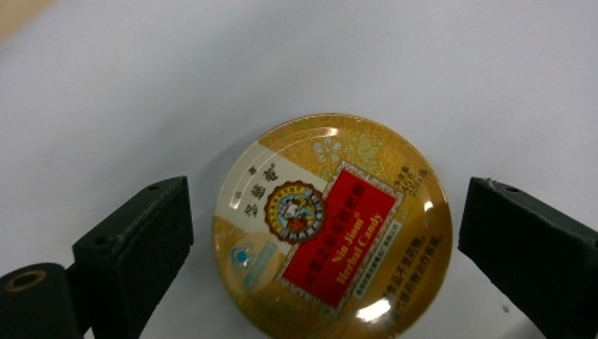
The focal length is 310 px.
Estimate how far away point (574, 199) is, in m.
0.108
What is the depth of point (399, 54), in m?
0.112
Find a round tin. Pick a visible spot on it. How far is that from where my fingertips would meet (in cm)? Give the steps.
Where the fingertips would meet: at (325, 190), depth ≈ 11.4 cm
Round tin: at (333, 229), depth ≈ 8.5 cm
Ahead = object depth - fingertip depth = 8.5 - 11.4 = -2.9 cm
Right of the fingertips ≈ 0.0 cm
Down from the fingertips ≈ 0.9 cm
Straight-line distance = √(ahead² + right² + down²) = √((-2.9)² + 0.0² + 0.9²) = 3.0 cm
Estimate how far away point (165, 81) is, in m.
0.114
